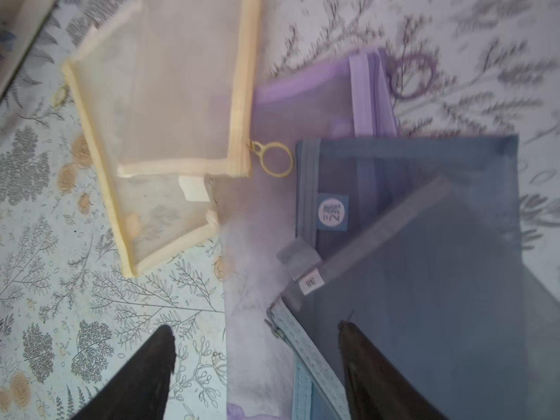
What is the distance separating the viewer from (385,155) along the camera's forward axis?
158mm

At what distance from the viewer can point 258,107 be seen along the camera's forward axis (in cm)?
18.9

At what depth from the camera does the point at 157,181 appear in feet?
0.695

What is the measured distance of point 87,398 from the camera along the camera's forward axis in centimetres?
23.4

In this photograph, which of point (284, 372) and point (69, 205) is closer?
point (284, 372)

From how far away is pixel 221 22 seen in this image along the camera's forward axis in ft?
0.641

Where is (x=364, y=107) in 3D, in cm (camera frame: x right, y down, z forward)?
(5.4, -6.2, 16.0)

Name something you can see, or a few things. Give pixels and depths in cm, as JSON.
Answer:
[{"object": "purple pouch", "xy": [305, 102], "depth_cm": 18.0}]

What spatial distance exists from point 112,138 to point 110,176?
1.44 inches

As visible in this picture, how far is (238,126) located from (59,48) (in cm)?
26.8

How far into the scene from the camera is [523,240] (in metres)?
0.151

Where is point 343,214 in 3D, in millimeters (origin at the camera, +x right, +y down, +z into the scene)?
(40, 2, 160)

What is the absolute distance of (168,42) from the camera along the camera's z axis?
20.8 cm

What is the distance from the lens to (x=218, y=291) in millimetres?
198

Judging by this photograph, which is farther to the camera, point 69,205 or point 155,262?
point 69,205

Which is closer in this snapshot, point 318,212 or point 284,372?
point 318,212

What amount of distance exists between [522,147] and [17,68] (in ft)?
1.651

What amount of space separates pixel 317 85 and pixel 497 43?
0.104m
